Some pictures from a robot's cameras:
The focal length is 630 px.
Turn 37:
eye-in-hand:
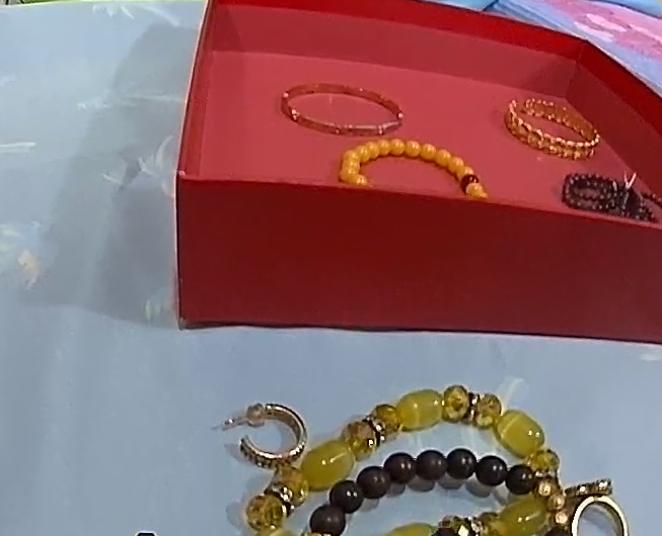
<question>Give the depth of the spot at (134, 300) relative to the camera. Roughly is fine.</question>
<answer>Around 0.18 m</answer>
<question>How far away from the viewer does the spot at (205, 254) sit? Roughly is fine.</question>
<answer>Around 0.16 m</answer>
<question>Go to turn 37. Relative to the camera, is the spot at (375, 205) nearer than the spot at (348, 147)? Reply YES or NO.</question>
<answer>YES</answer>
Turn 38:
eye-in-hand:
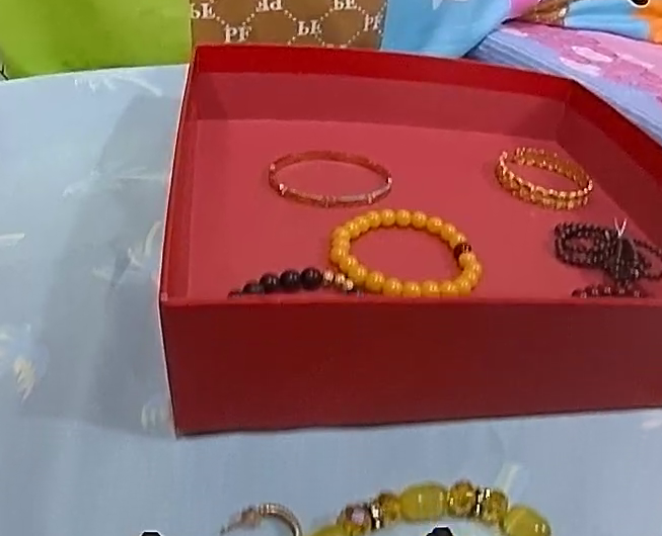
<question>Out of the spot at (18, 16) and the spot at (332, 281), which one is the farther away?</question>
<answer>The spot at (18, 16)</answer>
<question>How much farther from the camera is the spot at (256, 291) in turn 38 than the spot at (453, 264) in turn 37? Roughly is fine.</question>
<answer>0.05 m</answer>
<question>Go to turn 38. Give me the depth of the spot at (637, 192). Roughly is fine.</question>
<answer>Around 0.32 m</answer>
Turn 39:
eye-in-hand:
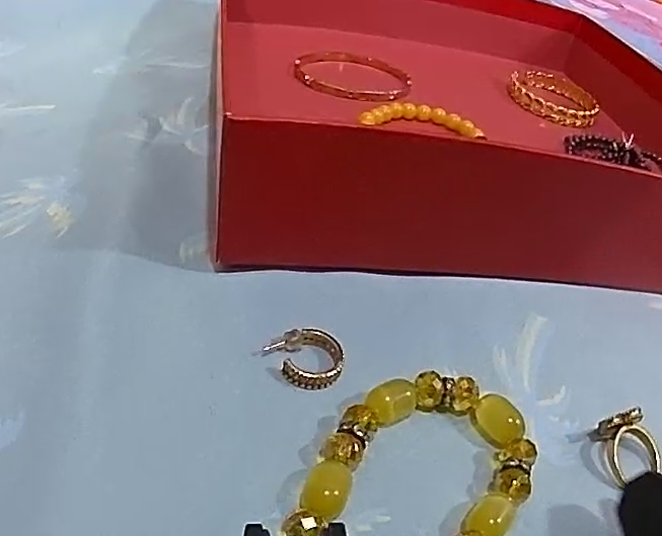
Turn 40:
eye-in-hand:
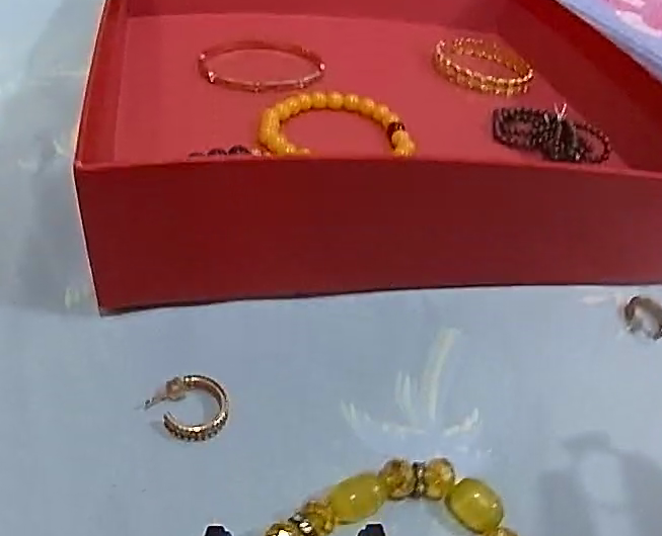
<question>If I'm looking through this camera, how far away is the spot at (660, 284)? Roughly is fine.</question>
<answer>Around 0.22 m</answer>
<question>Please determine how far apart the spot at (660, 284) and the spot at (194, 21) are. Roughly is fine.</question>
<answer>Around 0.27 m</answer>
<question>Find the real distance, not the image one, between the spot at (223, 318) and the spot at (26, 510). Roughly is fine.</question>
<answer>Around 0.08 m</answer>
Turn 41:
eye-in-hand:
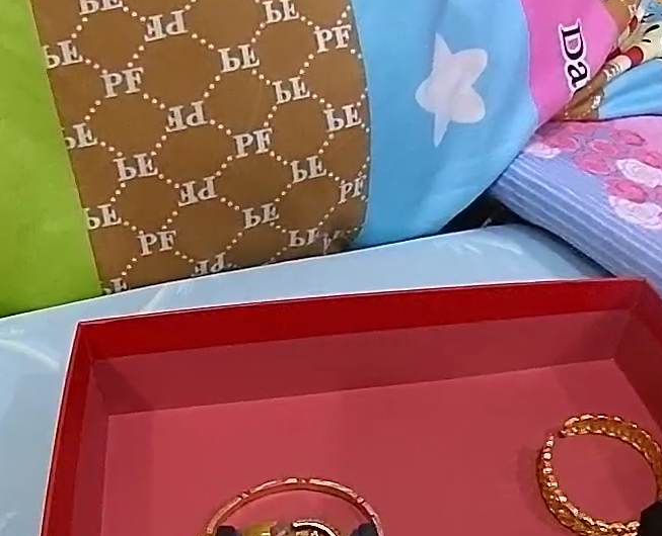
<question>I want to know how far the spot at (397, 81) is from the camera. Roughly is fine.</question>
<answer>Around 0.31 m</answer>
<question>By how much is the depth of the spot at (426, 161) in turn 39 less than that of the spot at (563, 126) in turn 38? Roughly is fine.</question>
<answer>0.22 m</answer>
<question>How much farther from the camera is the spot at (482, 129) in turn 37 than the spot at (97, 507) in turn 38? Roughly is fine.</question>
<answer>0.18 m</answer>
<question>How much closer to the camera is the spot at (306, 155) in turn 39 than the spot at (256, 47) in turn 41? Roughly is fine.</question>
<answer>0.11 m</answer>
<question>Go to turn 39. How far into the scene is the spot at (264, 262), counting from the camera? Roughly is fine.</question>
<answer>Around 0.18 m</answer>
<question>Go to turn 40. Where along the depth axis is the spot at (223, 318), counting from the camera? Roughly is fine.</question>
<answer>Around 0.17 m</answer>
